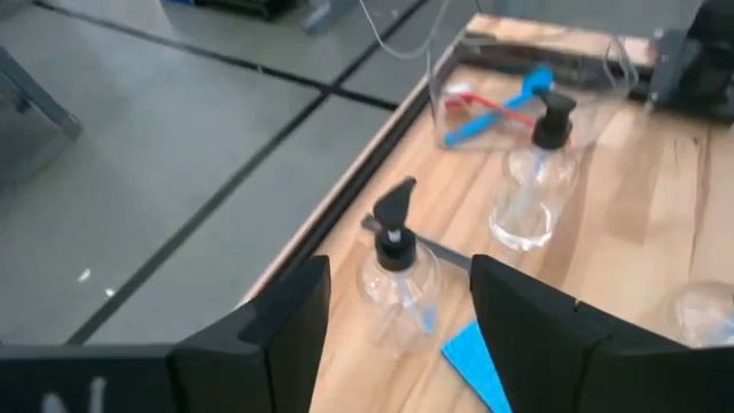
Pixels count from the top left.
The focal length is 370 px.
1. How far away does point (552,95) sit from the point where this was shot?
approximately 31.7cm
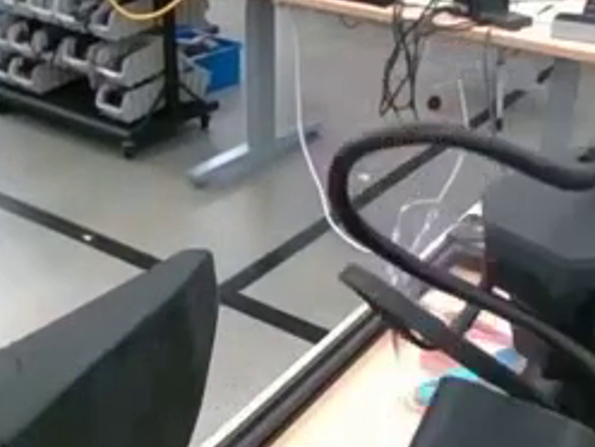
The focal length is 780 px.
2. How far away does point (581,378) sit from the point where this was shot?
approximately 24.6cm
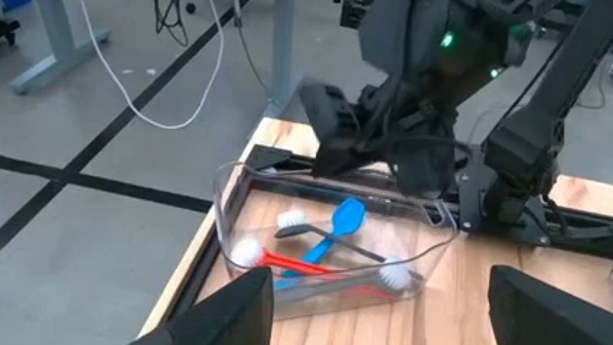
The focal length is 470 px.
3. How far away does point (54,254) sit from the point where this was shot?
approximately 163.8cm
